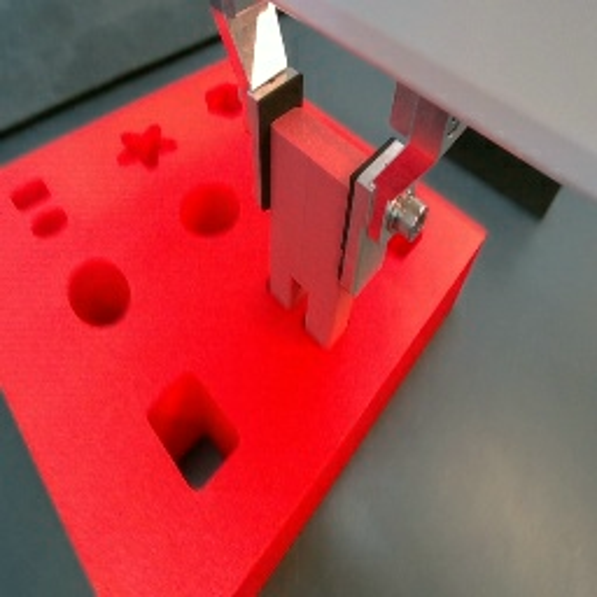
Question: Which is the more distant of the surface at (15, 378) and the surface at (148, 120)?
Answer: The surface at (148, 120).

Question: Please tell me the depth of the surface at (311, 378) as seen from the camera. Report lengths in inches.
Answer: ~6.3 inches.

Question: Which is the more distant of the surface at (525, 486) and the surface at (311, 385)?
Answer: The surface at (525, 486).

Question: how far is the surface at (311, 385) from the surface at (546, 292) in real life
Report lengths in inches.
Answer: ~8.1 inches.

